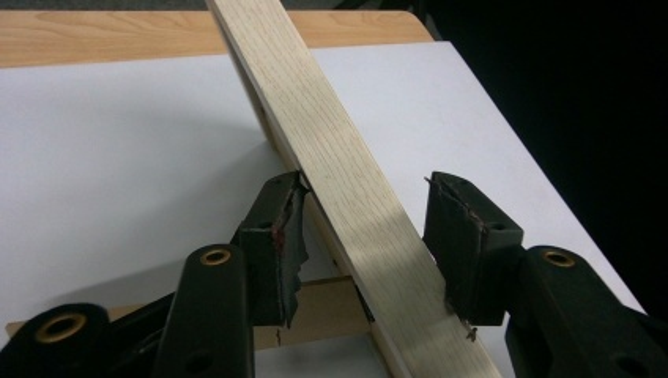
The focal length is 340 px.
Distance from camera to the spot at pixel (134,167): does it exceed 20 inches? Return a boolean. false
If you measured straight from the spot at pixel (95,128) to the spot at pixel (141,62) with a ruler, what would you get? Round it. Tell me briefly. roughly 3 inches
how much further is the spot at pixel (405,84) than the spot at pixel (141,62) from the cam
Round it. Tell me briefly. 5 inches.
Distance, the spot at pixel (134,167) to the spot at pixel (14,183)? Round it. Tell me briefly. About 3 inches.
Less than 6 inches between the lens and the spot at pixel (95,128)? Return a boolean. false
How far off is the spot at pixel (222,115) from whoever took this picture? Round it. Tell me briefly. 12 inches.
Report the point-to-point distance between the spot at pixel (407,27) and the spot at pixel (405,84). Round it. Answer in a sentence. The distance is about 6 inches.
